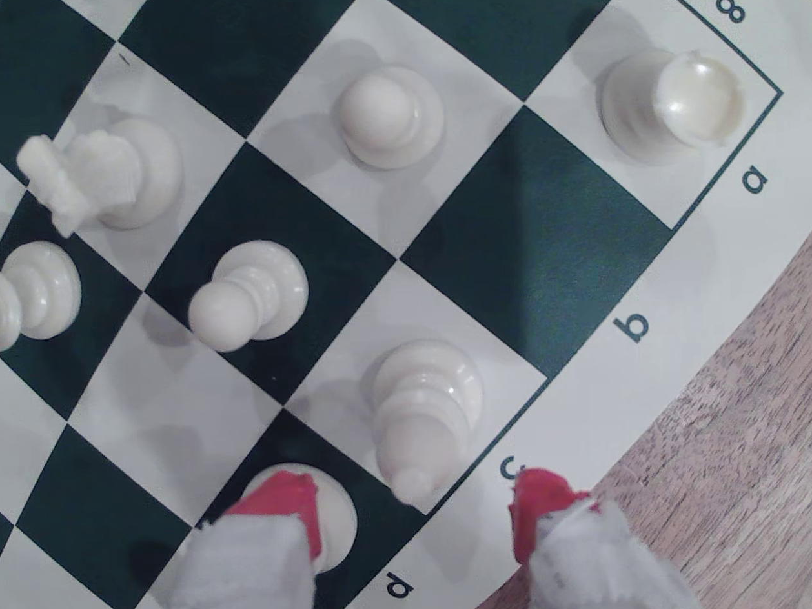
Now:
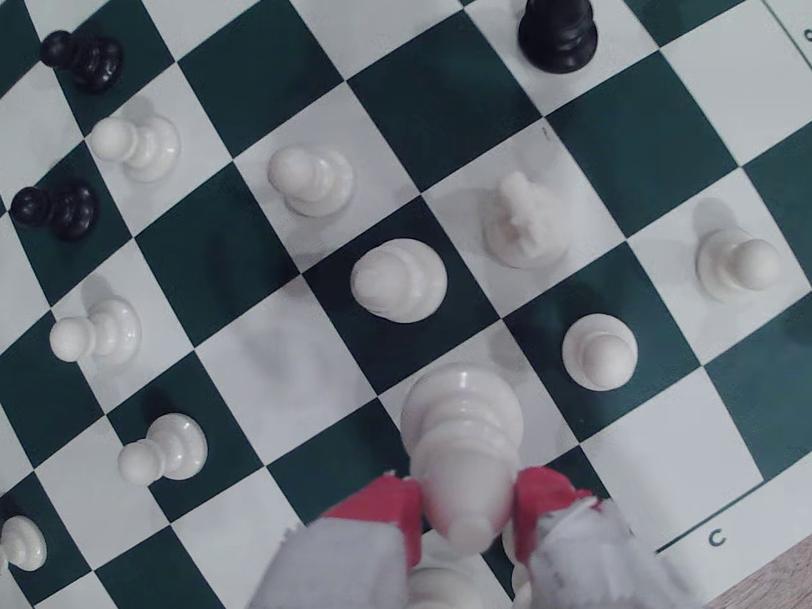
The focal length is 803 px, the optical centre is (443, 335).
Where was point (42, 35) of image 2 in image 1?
out of view
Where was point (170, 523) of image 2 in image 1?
out of view
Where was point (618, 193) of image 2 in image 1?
[219, 88]
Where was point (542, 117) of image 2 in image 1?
[115, 42]
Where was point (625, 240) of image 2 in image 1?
[245, 141]
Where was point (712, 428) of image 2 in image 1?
[445, 332]
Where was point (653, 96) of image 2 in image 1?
out of view
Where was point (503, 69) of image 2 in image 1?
[66, 13]
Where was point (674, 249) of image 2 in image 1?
[311, 126]
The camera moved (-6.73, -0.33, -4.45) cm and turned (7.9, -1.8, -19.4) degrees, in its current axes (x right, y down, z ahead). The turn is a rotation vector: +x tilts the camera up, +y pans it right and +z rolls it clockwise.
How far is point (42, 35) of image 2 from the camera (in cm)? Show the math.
Same point in image 1: out of view, so can't triangulate
Depth ≈ 21.1 cm
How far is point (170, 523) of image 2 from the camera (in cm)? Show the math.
Same point in image 1: out of view, so can't triangulate
Depth ≈ 21.3 cm
